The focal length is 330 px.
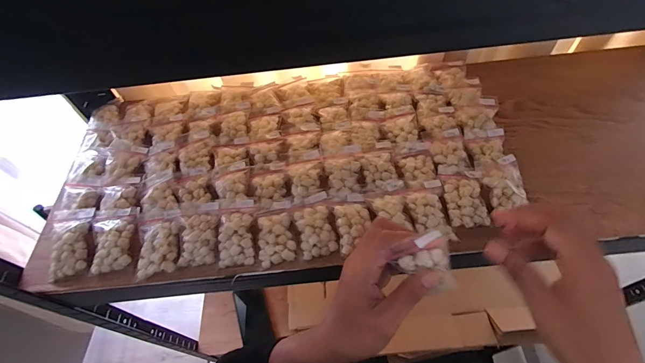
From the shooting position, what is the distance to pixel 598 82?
1.511 feet

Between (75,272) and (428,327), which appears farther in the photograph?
(428,327)

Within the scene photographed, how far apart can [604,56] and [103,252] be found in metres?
0.711

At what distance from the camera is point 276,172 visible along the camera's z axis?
390 mm

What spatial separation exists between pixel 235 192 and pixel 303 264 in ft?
0.367

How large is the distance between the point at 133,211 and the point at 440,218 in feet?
1.100

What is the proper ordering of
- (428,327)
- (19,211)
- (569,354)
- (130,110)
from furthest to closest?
(19,211) → (428,327) → (130,110) → (569,354)

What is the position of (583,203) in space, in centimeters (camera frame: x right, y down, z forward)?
(28.3, 2.4, 35.9)

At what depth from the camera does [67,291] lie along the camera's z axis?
340 millimetres

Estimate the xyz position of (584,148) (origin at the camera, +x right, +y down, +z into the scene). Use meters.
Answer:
(0.319, -0.040, 0.403)

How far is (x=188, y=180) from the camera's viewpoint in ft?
1.287

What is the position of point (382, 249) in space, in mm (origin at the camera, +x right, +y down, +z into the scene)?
(49, 55, 269)

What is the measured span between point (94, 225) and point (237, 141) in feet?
0.597

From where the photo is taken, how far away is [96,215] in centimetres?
36.4

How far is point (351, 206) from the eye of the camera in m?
0.362

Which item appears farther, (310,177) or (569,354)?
(310,177)

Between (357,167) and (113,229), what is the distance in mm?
275

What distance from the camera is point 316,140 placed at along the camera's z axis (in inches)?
16.42

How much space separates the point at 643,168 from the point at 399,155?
0.913 ft

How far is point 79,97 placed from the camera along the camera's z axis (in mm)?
457

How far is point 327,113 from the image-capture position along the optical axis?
44.4 centimetres

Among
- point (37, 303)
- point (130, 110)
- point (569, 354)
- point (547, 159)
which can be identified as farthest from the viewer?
point (130, 110)

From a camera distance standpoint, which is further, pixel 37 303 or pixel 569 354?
pixel 37 303
